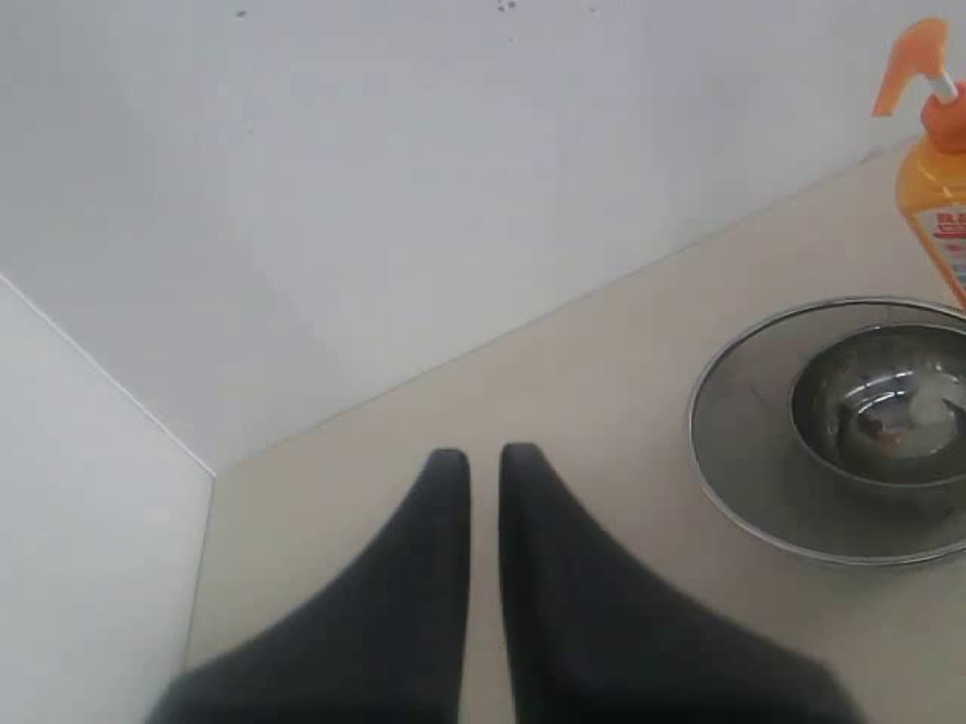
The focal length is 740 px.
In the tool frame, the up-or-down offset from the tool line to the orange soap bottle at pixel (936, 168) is 0.9 centimetres up.
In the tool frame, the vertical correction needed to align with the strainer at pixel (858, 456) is 17.8 centimetres down.
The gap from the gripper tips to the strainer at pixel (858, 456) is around 44.6 centimetres.
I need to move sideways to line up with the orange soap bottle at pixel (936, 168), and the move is 25.4 centimetres to the right.
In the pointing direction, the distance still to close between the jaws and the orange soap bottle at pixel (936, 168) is 32.4 centimetres.
